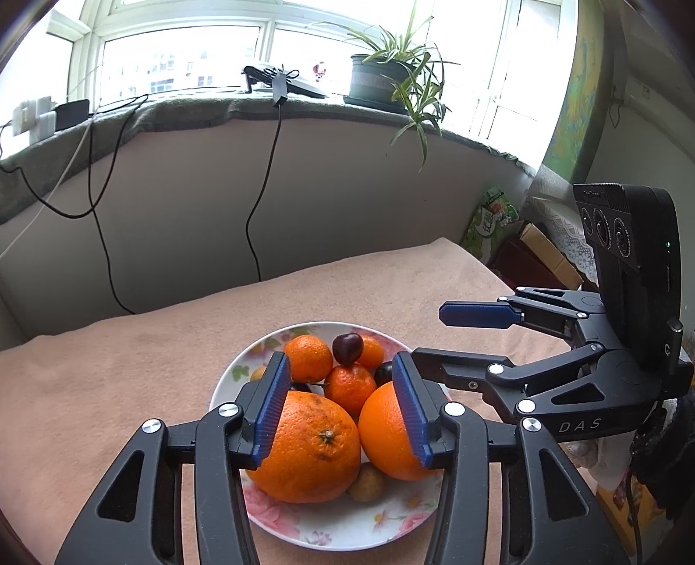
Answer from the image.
[request] Looking at this photo, what's the depth of pixel 123,184? (in inches) Format: JSON
[reply] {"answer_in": 9.1}
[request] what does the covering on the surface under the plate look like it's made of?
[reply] soft fabric
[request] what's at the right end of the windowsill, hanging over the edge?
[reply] a potted plant with long, thin leaves
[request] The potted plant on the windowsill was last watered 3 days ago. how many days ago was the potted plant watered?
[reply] The potted plant was last watered 3 days ago.
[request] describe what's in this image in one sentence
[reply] Black grippers with blue finger pads are around a floral plate of oranges and other fruit on a pinkish cloth-covered surface, with a potted plant on the windowsill behind.
[request] Depth of the low grey wall near 346,186 from the viewer? (in inches) Format: JSON
[reply] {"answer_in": 17.5}
